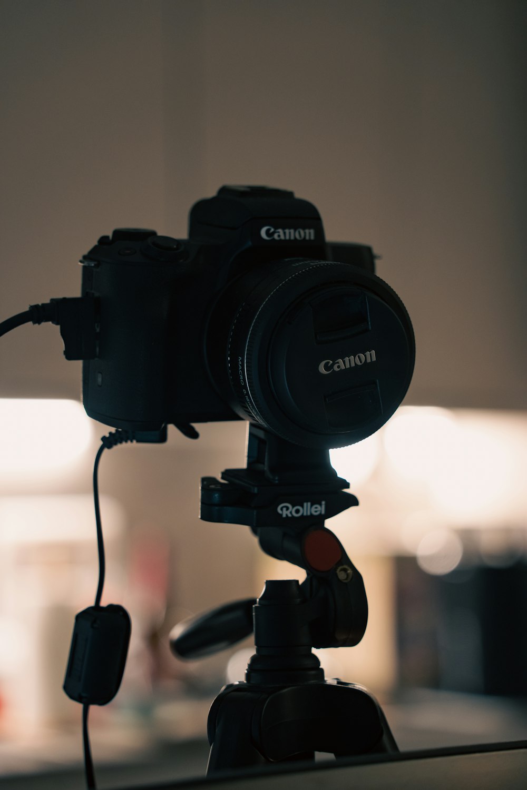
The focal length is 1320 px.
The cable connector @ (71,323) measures 0.018 m across.
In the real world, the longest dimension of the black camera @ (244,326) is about 0.121 m.
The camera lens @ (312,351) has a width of 0.062 m.
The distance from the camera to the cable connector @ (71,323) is 0.485 m.
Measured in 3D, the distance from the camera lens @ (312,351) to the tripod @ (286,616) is 0.097 m.
